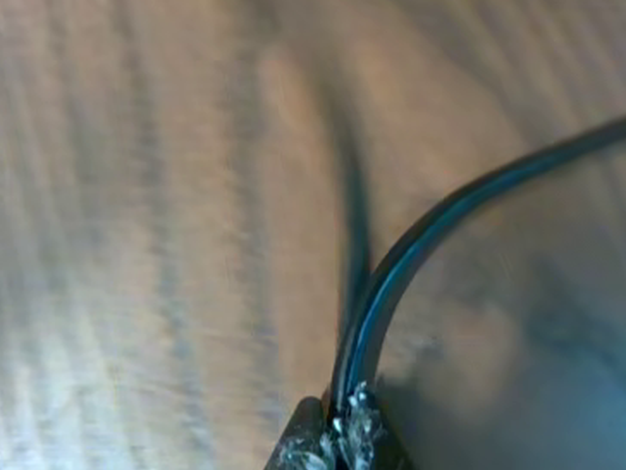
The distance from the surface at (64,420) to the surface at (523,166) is 4.0 inches.
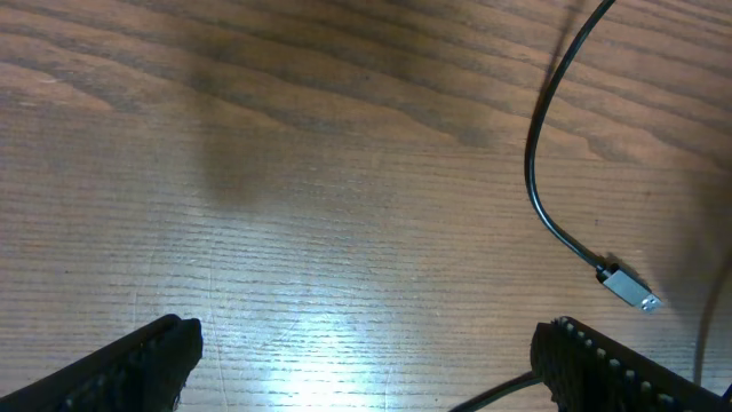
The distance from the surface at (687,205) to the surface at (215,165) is 10.8 inches.
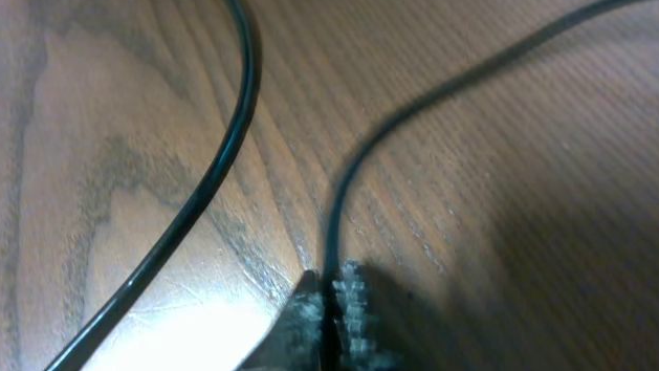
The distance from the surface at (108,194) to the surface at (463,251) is 4.6 inches.
